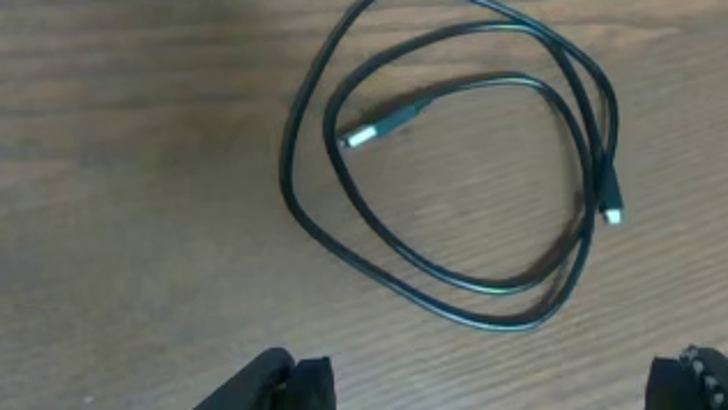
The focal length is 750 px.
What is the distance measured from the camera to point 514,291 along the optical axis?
0.316 metres

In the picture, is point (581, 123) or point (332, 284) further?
point (581, 123)

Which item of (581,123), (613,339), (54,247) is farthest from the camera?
(581,123)

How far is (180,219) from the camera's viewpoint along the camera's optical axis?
30.4 cm

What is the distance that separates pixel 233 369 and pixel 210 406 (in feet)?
0.710

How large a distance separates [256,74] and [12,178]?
0.097 meters

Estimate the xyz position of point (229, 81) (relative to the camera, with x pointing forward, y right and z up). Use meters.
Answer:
(0.321, -0.055, 0.052)

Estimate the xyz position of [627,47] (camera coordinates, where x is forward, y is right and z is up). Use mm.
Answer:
(359, 133, 79)

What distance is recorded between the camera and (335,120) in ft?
1.058

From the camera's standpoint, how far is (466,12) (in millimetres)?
349

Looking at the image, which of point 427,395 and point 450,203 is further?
point 450,203

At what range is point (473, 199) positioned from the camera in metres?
0.325

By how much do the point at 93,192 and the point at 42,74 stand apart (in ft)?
0.170

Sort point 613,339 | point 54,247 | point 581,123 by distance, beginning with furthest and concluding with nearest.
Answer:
point 581,123, point 613,339, point 54,247

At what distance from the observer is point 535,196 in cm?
33.0

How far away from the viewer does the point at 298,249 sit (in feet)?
1.010

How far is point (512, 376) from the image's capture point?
0.308m

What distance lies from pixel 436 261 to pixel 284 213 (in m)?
0.065

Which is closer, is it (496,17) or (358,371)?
(358,371)

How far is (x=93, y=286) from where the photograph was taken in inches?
11.56

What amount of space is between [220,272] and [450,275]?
9.0 centimetres

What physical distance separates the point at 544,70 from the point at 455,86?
48mm

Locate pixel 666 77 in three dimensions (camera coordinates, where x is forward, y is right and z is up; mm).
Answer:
(358, 154, 64)
